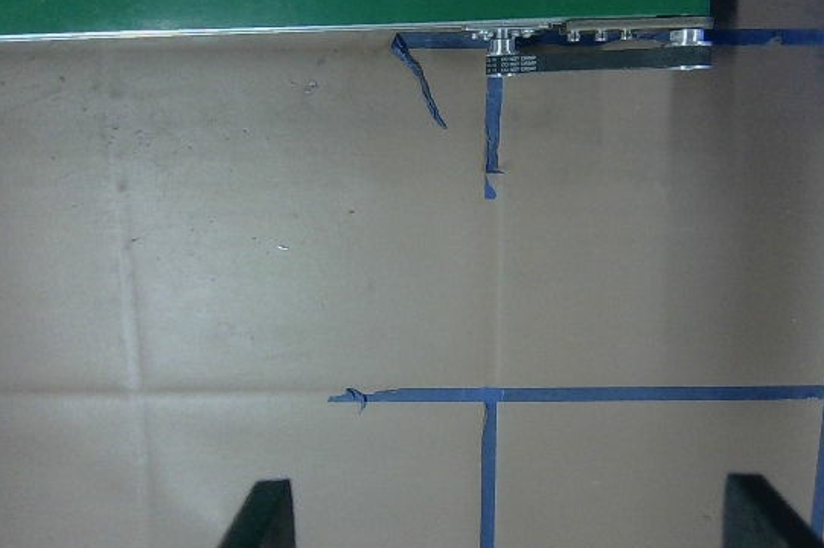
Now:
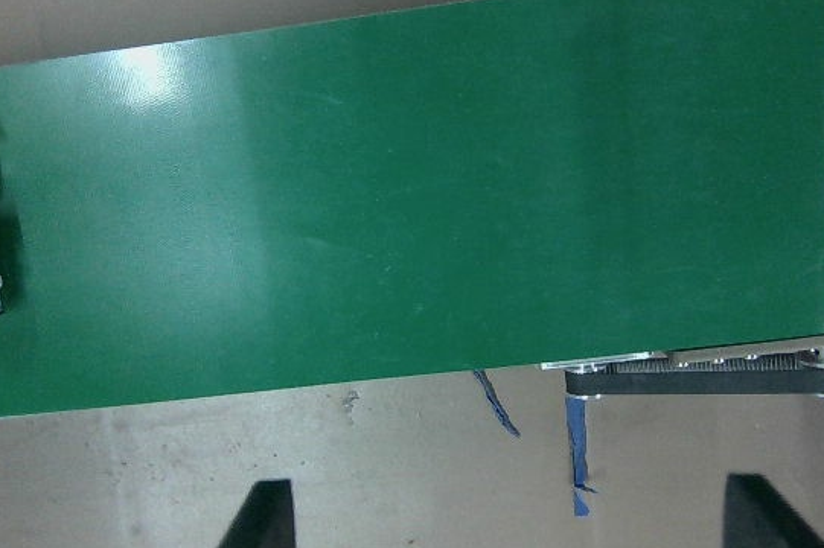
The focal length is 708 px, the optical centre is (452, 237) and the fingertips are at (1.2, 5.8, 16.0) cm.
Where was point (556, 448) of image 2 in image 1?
[475, 141]
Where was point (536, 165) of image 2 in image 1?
out of view
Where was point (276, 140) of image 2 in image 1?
out of view
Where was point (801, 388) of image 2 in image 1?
[662, 60]
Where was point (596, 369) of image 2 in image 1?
[509, 42]
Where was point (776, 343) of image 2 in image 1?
[646, 18]
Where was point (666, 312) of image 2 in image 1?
out of view
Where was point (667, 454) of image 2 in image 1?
[563, 151]
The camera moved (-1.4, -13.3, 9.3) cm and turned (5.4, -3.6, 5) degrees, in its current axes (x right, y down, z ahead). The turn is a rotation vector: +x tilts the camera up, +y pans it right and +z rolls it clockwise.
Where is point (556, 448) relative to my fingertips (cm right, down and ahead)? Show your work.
In image 1: (475, 141)
Lens distortion: small
Without the rotation = (475, 141) rotated by (-5.4, 3.6, -5) degrees = (514, 204)
Parallax in y = 204 - 448 = -244 px
Pixels from centre = 204 - 237 = -33 px
Depth = (focal length * move down - pixels from centre * move ahead) / parallax = (708 * (-13.3) - (-33) * 9.3) / (-244) = (-9416.4 - (-306.9)) / (-244) = -9109.5 / (-244) = 37.3 cm
Right of the camera = (x - centre x) * depth / focal length = (556 - 452) * 37.3 / 708 = 5.5 cm
Down from the camera = (y - centre y) * depth / focal length = (448 - 237) * 37.3 / 708 = 11.1 cm
Offset = (right, down, depth) - fingertips = (5.5, 11.1, 37.3) - (1.2, 5.8, 16.0) = (4.3, 5.3, 21.3) cm
Would closing now pinch that exact spot? no
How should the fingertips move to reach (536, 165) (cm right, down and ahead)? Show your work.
In image 1: out of view, so can't triangulate
Depth: about 28.8 cm
Right of the camera = (x - centre x) * depth / focal length = (536 - 452) * 28.8 / 708 = 3.4 cm
Down from the camera = (y - centre y) * depth / focal length = (165 - 237) * 28.8 / 708 = -2.9 cm
Offset = (right, down, depth) - fingertips = (3.4, -2.9, 28.8) - (1.2, 5.8, 16.0) = (2.2, -8.7, 12.8) cm
Would closing now pinch that exact spot? no
